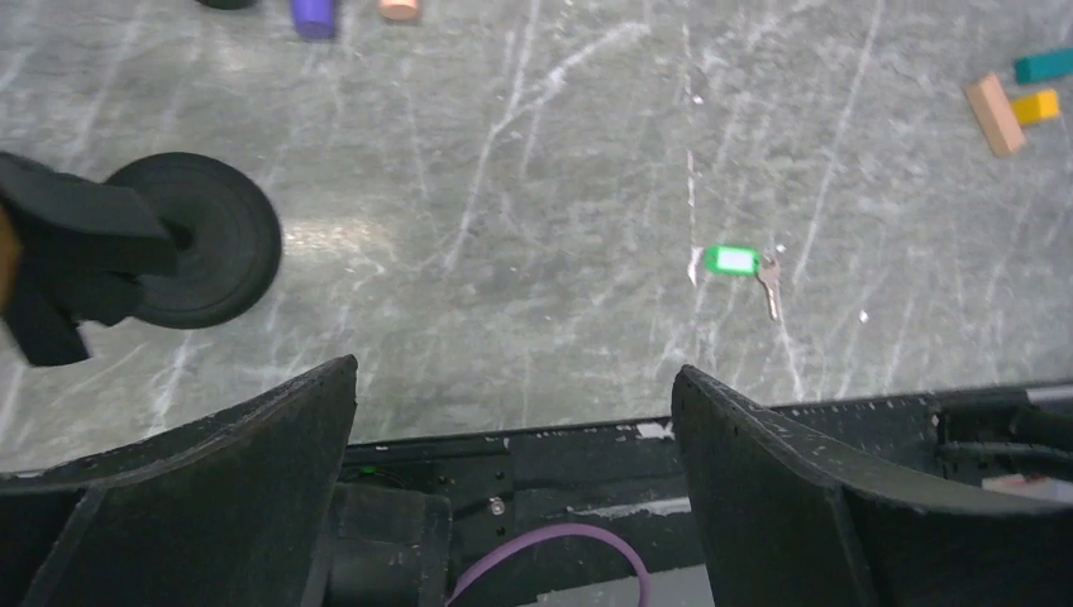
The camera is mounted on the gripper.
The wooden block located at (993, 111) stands 1.5 cm high.
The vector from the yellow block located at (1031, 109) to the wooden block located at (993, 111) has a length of 4.3 cm.
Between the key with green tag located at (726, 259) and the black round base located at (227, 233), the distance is 36.6 cm.
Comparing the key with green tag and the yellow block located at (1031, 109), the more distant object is the yellow block.
